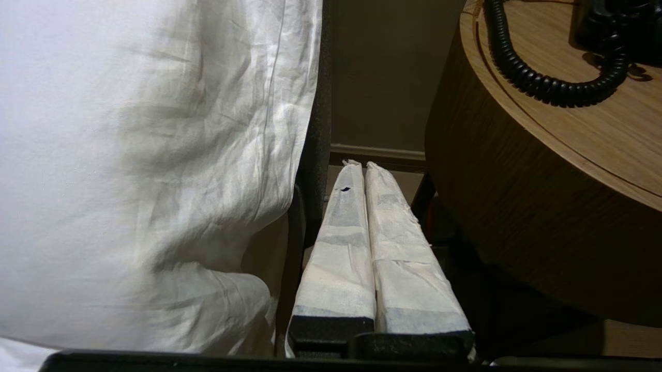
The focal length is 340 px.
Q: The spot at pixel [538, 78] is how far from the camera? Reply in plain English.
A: Measured from the camera, the spot at pixel [538, 78] is 0.27 m away.
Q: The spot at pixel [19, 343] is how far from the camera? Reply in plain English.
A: Measured from the camera, the spot at pixel [19, 343] is 0.17 m away.
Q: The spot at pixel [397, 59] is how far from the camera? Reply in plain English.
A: Measured from the camera, the spot at pixel [397, 59] is 0.68 m away.
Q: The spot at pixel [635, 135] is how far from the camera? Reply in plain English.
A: Measured from the camera, the spot at pixel [635, 135] is 0.25 m away.
